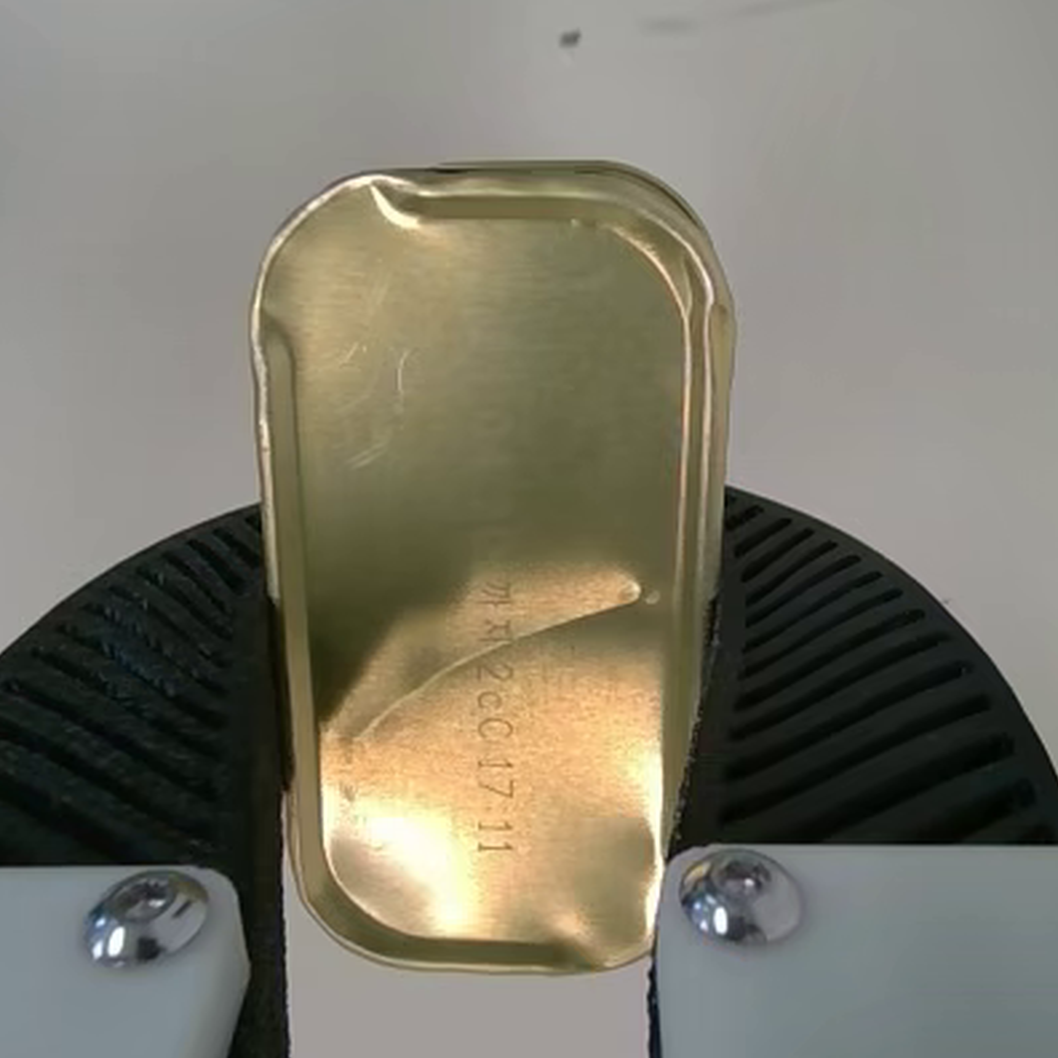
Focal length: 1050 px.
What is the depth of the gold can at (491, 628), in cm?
10.7
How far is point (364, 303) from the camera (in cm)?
9.9
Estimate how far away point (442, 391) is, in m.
0.101
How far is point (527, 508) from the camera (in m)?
0.103
